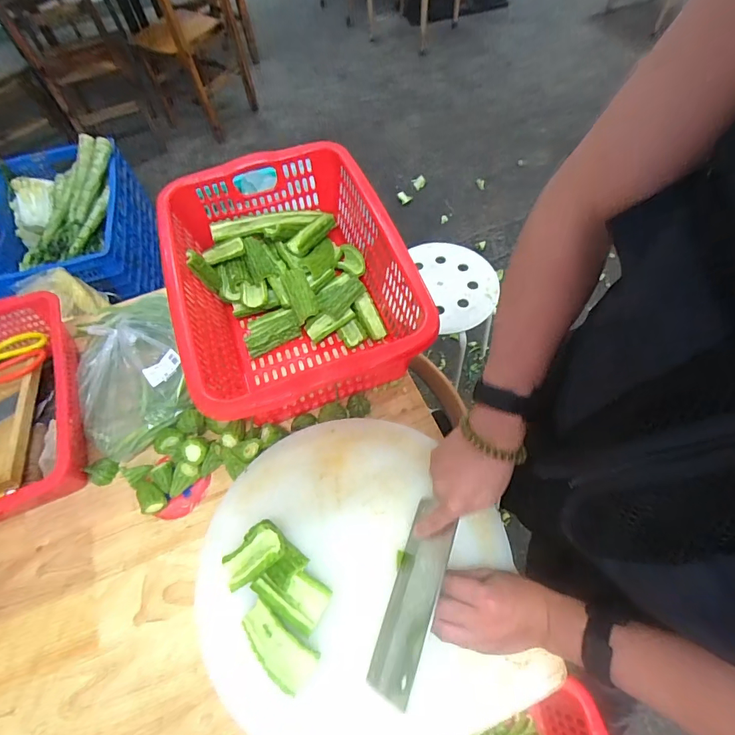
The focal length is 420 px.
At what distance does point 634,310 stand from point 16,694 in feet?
2.479

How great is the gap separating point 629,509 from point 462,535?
0.763 ft

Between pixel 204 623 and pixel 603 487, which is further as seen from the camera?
pixel 204 623

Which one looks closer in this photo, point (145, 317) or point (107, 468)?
point (107, 468)

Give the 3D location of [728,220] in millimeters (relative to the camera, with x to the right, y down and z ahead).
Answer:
(184, -75, 216)

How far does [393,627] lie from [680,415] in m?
0.361

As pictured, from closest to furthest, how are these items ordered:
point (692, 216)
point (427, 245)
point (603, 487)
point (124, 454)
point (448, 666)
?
1. point (692, 216)
2. point (603, 487)
3. point (448, 666)
4. point (124, 454)
5. point (427, 245)

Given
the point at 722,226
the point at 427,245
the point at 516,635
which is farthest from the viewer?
the point at 427,245

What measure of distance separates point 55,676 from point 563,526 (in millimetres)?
601

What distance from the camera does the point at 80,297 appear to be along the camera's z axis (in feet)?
4.084

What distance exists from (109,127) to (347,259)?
2291mm

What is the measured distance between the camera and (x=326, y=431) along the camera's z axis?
0.588m

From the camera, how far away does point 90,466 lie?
22.95 inches

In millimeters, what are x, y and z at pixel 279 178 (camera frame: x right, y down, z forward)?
(-154, -330, 739)

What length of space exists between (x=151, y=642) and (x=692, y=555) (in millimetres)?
568

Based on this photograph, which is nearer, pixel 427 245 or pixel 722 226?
pixel 722 226

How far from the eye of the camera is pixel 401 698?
38.8cm

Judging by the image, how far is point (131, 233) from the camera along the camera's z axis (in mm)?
1562

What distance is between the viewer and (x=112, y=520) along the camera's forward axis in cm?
57.8

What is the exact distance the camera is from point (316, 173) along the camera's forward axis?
0.767 meters

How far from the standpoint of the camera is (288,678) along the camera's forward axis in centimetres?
43.1

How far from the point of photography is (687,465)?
0.820 feet

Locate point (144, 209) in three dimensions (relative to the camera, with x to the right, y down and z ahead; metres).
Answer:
(-0.921, -0.654, 1.745)
